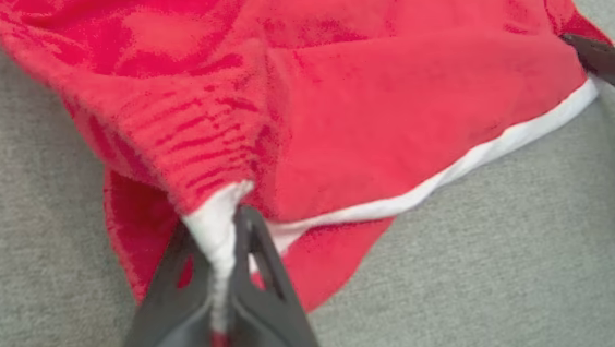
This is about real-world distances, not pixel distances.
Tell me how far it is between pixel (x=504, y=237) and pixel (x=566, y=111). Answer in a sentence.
The distance is about 8.0 centimetres.
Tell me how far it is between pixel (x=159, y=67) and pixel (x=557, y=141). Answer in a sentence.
The distance is about 19.0 centimetres.
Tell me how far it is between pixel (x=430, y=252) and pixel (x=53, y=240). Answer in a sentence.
The distance is about 12.5 centimetres.
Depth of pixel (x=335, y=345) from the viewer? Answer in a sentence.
The camera is 15.7 centimetres from pixel (x=335, y=345).
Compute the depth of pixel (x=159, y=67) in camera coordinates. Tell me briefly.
Estimated at 14.3 centimetres.
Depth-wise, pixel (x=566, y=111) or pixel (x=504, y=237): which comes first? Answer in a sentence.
It's pixel (x=504, y=237).
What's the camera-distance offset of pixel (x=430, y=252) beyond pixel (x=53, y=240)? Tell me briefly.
7.2 centimetres behind.
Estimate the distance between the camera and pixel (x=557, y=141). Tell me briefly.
Somewhere near 25.9 centimetres.
